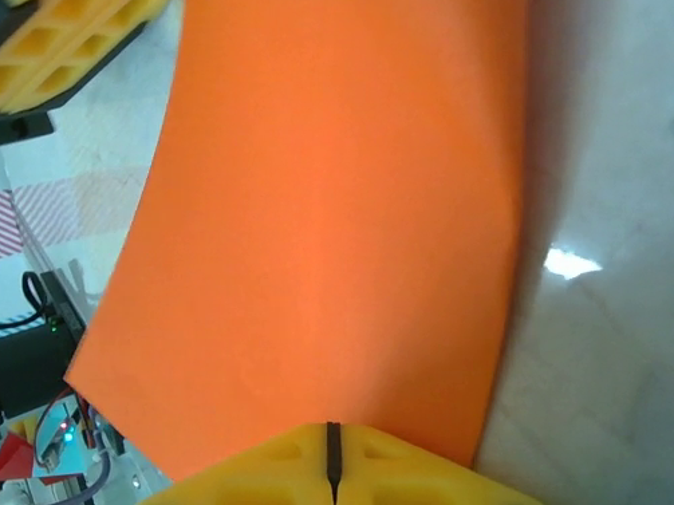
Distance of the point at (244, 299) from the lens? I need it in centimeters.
11.4 centimeters
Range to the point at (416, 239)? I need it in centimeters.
7.4 centimeters
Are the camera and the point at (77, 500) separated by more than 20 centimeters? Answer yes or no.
yes
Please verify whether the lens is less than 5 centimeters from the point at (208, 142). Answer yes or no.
no
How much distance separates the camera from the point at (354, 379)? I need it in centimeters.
9.2 centimeters
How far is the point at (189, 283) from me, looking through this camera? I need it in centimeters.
13.1 centimeters
